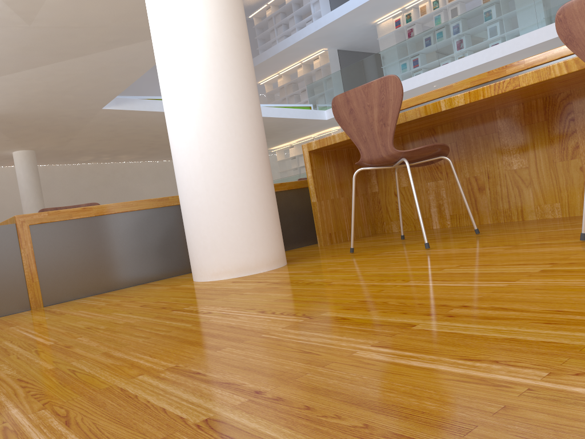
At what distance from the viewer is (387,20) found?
11.4 meters

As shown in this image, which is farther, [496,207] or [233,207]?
[496,207]

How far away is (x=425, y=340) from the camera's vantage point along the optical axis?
2.62 ft

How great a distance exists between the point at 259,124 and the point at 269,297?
99 cm

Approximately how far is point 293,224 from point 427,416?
102 inches

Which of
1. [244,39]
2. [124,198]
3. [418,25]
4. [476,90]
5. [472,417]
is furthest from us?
[124,198]

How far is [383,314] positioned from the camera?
1027mm

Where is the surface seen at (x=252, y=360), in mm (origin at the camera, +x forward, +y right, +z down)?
(849, -67, 237)

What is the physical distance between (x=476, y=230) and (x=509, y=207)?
45 centimetres

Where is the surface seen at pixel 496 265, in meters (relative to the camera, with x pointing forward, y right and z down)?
(1.36, 0.55, 0.12)

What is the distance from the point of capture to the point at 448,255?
1.69 meters

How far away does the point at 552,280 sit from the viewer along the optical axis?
1069 millimetres

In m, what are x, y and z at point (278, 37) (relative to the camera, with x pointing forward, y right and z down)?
(14.42, -0.40, -5.18)

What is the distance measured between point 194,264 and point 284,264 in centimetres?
39

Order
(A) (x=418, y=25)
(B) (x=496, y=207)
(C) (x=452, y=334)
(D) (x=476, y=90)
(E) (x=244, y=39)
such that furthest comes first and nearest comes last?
(A) (x=418, y=25) > (B) (x=496, y=207) > (E) (x=244, y=39) > (D) (x=476, y=90) > (C) (x=452, y=334)

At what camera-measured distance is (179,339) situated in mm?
1106

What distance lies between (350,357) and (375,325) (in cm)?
18

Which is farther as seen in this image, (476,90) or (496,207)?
(496,207)

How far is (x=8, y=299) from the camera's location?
6.98ft

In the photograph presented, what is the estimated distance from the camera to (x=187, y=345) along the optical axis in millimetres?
1040

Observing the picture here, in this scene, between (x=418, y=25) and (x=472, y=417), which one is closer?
(x=472, y=417)

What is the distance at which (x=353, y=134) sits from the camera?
2.19 metres

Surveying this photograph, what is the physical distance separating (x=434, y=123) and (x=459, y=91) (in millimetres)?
251
